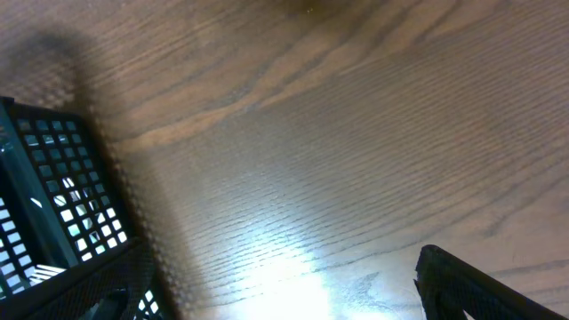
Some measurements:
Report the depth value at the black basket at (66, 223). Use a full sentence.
The distance between the camera and the black basket comes out to 20.9 centimeters.
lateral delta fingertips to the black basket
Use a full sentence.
The left-right offset of the black basket with respect to the end effector is 15.8 centimeters to the left.
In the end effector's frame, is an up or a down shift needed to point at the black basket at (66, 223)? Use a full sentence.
In the gripper frame, the vertical direction toward the black basket at (66, 223) is down.
